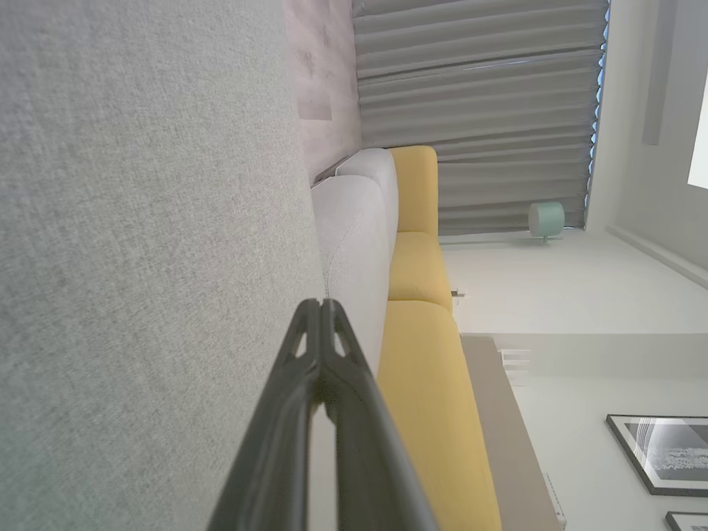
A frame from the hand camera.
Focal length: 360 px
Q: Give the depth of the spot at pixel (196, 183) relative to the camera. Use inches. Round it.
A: 7 inches
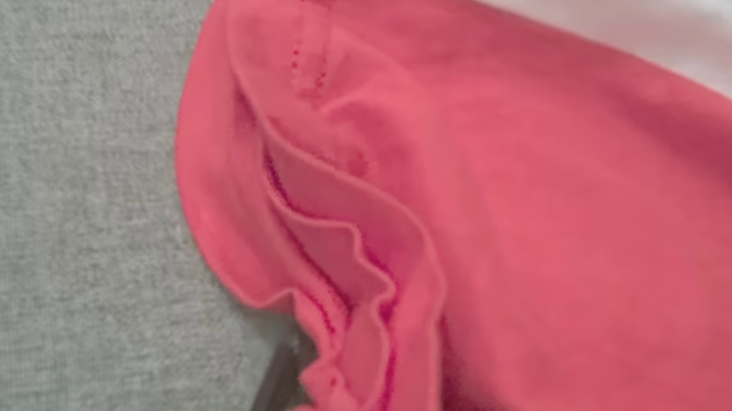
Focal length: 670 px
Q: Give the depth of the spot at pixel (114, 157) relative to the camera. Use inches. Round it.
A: 4 inches
